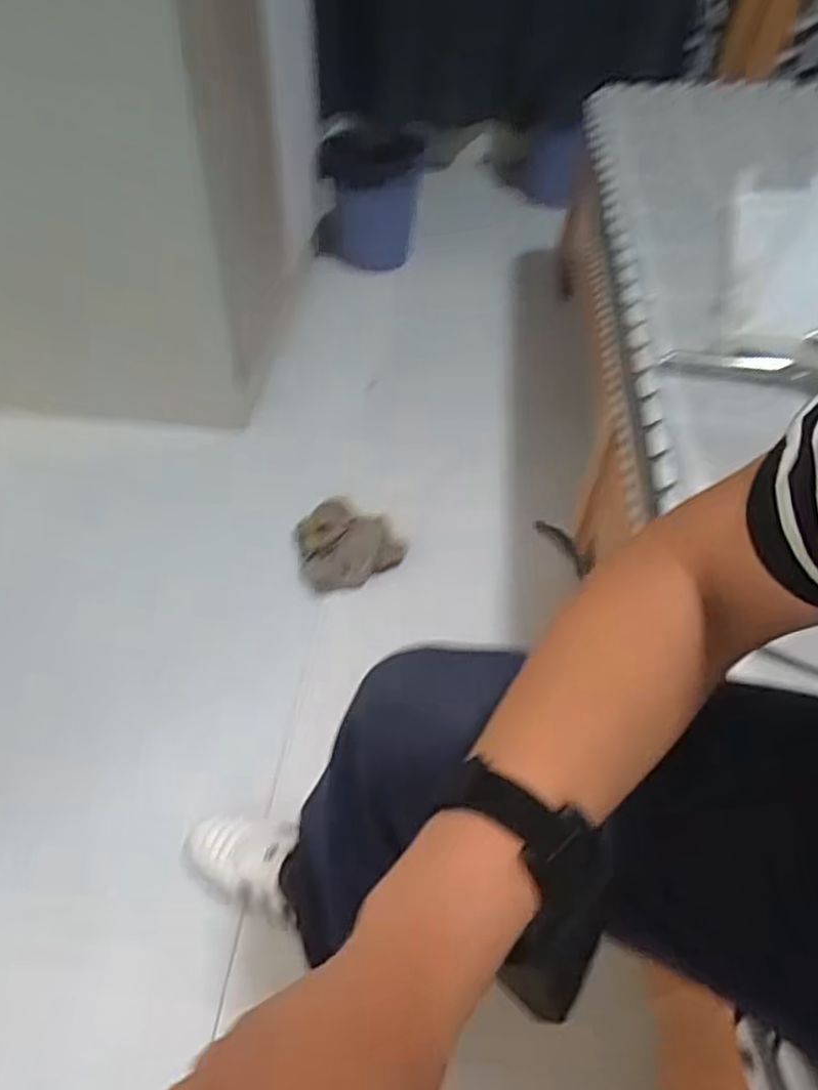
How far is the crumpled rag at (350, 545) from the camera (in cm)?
109.9
